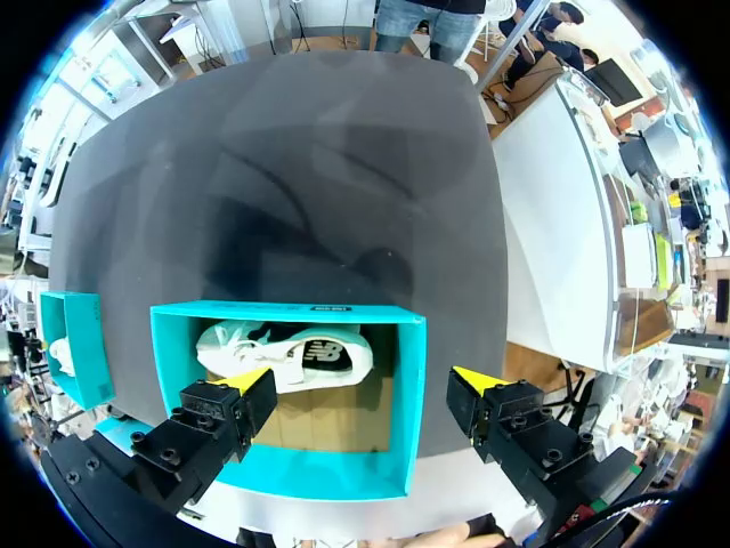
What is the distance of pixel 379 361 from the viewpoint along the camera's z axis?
0.396 meters

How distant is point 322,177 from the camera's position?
0.403 metres

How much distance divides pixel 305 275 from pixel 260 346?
0.146 m

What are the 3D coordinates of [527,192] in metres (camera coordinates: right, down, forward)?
(0.743, -0.394, 0.854)

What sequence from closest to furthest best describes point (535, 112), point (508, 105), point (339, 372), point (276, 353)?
1. point (276, 353)
2. point (339, 372)
3. point (535, 112)
4. point (508, 105)

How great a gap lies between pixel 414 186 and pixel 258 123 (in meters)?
0.353

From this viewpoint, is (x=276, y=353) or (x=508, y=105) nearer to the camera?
(x=276, y=353)

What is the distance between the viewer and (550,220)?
739 millimetres

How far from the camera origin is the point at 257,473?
28.7 centimetres

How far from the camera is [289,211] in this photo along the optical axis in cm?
39.7

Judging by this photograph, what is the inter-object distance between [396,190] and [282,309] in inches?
11.13

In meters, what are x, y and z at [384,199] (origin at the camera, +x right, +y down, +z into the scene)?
(0.039, -0.142, 0.410)

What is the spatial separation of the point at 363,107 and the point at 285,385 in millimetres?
526

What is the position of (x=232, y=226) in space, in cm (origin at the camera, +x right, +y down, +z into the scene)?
(-23.9, -9.7, 38.8)

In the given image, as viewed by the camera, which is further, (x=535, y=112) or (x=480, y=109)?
(x=535, y=112)

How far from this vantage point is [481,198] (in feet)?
1.399

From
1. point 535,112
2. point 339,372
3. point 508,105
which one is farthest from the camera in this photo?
point 508,105

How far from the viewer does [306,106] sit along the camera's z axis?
0.404m

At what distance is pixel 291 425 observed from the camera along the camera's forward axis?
1.242 feet

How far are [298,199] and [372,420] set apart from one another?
0.423 m

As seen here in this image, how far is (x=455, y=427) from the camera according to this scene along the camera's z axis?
41.1 centimetres

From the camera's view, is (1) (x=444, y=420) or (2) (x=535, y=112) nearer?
(1) (x=444, y=420)

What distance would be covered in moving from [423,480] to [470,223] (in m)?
0.576
